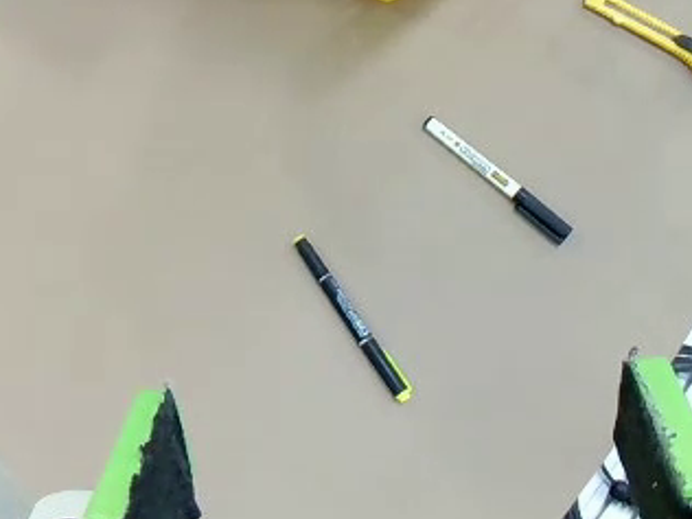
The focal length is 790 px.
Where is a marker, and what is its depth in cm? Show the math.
Location: (552, 226)
Edges: (428, 118), (565, 237)
Size in the image = √((565 − 428)² + (237 − 118)²) = 181 px
Real size ≈ 13.7 cm
Depth = focal length × real size ÷ size in the image = 790 × 13.7 ÷ 181 = 59.8 cm
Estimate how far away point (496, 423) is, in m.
0.509
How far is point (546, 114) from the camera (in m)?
0.619
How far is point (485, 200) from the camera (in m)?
0.582
